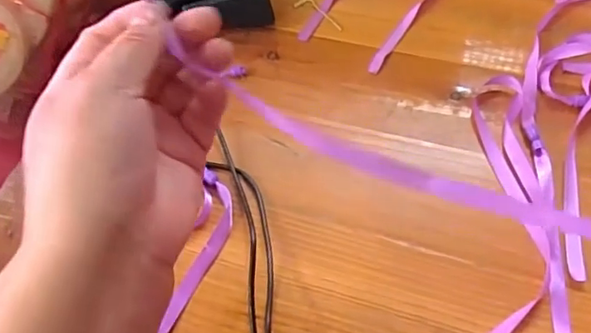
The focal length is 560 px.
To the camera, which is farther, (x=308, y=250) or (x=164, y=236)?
(x=308, y=250)

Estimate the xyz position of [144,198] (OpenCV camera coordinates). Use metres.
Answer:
(-0.060, 0.013, 0.230)

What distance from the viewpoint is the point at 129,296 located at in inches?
8.97

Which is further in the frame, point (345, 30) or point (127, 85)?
point (345, 30)

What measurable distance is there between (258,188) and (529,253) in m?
0.182

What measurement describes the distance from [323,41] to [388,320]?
24.4 cm

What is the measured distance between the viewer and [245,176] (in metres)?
0.396

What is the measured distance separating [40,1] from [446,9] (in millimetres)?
334

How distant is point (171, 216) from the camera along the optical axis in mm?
243

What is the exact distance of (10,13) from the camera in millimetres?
463

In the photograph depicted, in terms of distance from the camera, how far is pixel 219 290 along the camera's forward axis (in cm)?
35.4

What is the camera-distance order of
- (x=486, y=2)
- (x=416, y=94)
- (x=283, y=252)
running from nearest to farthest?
(x=283, y=252), (x=416, y=94), (x=486, y=2)

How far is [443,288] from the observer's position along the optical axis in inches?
13.18

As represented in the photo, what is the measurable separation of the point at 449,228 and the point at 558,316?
0.082 meters

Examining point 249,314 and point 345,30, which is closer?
point 249,314

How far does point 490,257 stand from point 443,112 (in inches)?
4.78

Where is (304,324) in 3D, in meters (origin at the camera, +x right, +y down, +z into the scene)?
(0.006, 0.094, 0.333)

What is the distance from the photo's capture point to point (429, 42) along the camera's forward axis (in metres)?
0.450

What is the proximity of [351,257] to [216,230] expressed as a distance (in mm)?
91

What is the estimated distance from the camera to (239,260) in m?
0.363

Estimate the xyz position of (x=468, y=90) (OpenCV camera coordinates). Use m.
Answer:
(0.132, -0.057, 0.417)

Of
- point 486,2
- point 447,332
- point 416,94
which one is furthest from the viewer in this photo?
point 486,2

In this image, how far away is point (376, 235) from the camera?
0.362m
